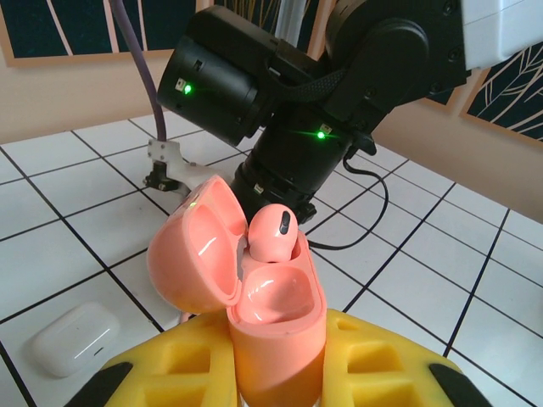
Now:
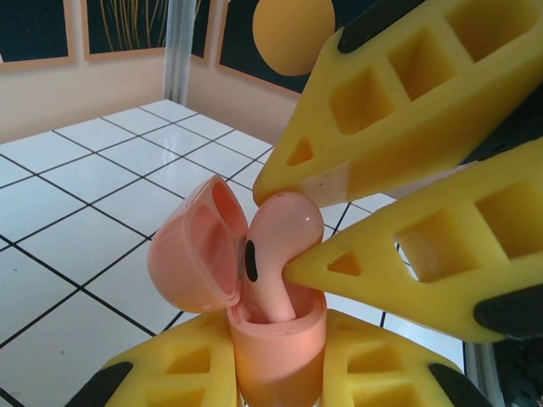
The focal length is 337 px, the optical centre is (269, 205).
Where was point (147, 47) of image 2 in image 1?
hidden
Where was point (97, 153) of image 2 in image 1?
hidden
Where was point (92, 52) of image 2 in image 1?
hidden
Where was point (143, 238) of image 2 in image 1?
hidden
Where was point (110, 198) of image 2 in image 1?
[215, 166]
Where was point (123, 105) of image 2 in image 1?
hidden
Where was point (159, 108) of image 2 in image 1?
hidden
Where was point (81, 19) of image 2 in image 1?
hidden
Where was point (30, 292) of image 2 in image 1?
[148, 226]
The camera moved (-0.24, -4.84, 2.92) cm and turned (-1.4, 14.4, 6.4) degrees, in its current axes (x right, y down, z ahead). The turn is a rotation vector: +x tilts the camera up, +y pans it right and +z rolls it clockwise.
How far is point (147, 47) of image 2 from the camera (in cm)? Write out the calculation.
In image 1: hidden, so can't triangulate
Depth ≈ 71.3 cm
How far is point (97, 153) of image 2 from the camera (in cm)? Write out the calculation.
In image 1: hidden, so can't triangulate
Depth ≈ 54.9 cm
